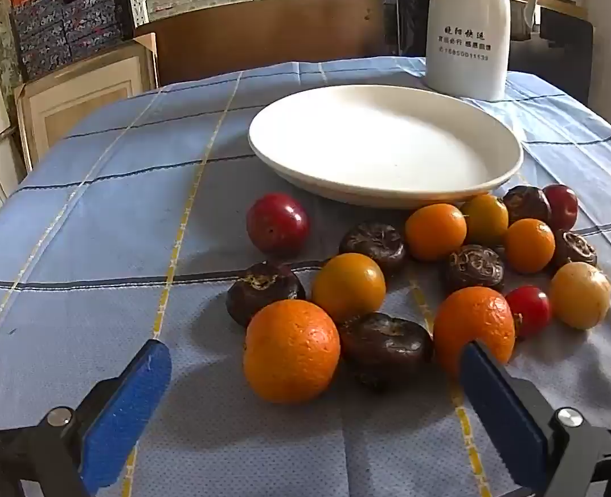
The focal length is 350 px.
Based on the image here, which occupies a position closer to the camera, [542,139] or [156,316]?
[156,316]

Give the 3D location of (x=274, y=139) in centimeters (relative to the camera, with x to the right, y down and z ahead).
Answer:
(-3.0, -10.4, 32.4)

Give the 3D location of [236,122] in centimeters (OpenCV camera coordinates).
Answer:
(-9.1, -16.3, 42.9)

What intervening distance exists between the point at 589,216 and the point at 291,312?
0.943 ft

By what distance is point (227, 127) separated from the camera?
0.42 meters

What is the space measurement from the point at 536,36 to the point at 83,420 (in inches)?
81.89

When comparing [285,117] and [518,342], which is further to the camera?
[285,117]

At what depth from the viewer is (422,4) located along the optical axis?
98.5 centimetres

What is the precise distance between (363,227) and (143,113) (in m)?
0.48

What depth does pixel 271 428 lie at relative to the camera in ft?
0.48

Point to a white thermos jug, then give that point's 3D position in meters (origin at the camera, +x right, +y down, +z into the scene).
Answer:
(472, 13), at (0.244, -0.345, 0.386)

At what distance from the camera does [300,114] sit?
1.219ft

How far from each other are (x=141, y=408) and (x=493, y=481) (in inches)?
5.61

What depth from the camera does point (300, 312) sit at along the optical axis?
0.14m

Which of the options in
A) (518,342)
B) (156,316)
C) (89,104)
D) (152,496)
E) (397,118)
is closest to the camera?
(152,496)

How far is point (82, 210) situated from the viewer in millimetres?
305

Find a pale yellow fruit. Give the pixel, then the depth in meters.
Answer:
[579, 294], 0.154 meters

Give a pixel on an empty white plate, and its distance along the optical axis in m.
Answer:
[384,145], 0.334 m

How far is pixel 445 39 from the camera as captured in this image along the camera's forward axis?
0.43 metres

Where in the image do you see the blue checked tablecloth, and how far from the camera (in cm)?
(91,224), 28.3 cm

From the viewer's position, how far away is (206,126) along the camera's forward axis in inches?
16.86
